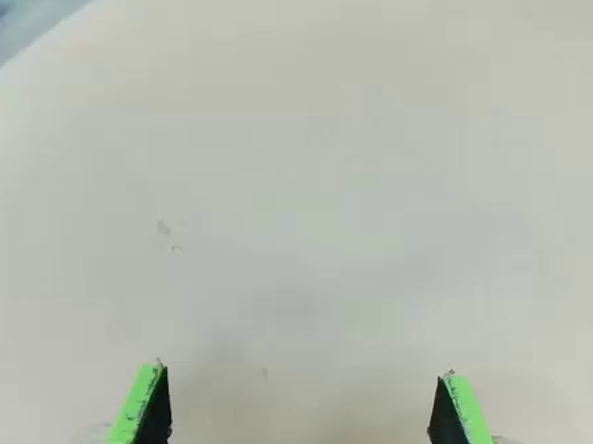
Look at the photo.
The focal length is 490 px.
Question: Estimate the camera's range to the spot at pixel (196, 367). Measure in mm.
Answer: Around 236 mm.

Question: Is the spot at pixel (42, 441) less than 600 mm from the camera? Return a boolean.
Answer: true

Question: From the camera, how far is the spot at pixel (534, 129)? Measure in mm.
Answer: Estimated at 241 mm.

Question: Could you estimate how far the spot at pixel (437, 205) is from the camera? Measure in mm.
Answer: It's 239 mm away.

